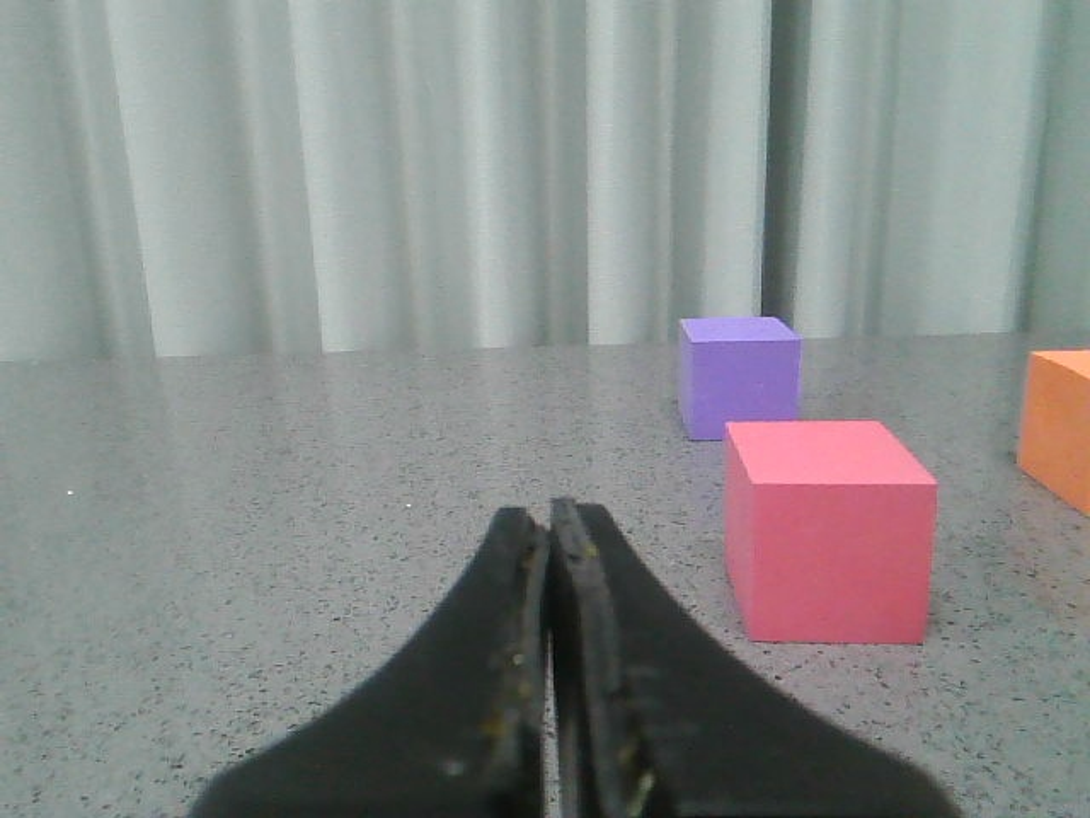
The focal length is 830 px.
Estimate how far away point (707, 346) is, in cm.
47.0
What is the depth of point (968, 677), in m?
0.272
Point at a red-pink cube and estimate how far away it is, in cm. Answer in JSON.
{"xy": [830, 503], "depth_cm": 27.8}
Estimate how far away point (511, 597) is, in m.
0.091
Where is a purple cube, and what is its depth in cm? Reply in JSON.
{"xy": [736, 362], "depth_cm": 47.3}
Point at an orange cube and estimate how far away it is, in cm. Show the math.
Position in the image: (1053, 447)
Endpoints: (1054, 351), (1054, 491)
Apparent span = 491 - 351 = 140 px
True span ≈ 6.7 cm
Distance = focal length * true span / apparent span = 830 * 6.7 / 140 = 39.7 cm
